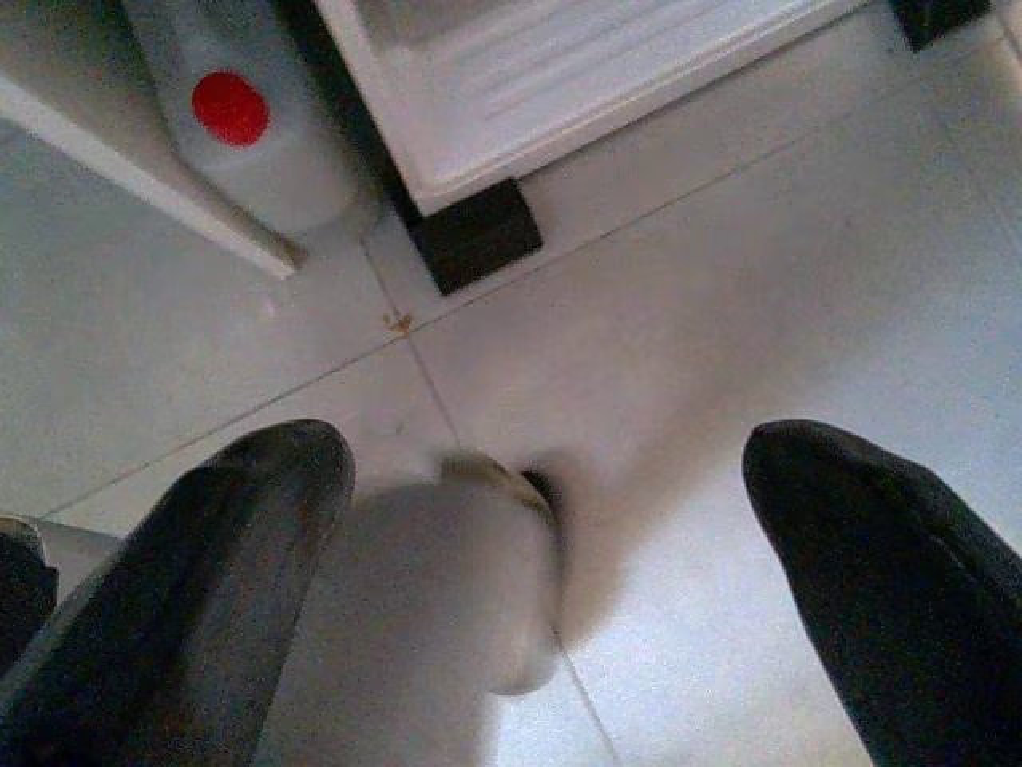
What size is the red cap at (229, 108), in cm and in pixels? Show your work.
True size ≈ 3.7 cm
Endpoints: (210, 131), (250, 86)
Size in pixels = √((250 − 210)² + (131 − 86)²) = 60 px
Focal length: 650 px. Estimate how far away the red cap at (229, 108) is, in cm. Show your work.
Depth = focal length × true size / size in pixels = 650 × 3.7 / 60 = 40.1 cm
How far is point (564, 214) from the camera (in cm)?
60.8
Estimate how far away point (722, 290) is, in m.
0.61
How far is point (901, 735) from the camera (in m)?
0.07
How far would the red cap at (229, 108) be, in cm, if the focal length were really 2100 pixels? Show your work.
Depth = focal length × true size / size in pixels = 2100 × 3.7 / 60 = 129.5 cm
